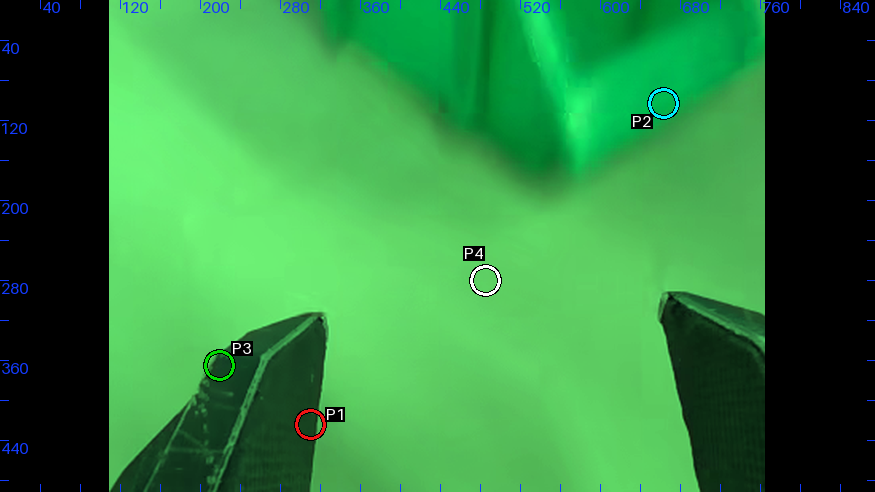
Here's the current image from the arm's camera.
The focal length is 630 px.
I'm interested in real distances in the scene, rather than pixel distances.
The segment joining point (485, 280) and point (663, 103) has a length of 9.6 centimeters.
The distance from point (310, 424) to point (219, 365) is 2.0 centimeters.
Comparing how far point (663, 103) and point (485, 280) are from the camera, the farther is point (663, 103).
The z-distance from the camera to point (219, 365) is 7.4 centimeters.
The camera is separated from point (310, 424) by 8.9 centimeters.
